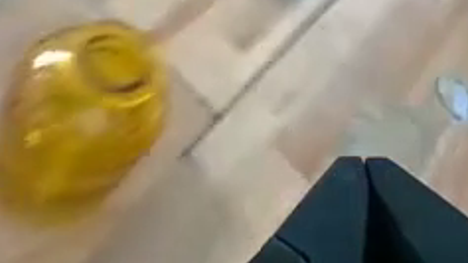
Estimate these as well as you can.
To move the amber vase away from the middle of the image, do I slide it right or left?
Left.
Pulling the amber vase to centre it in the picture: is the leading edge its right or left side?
Right.
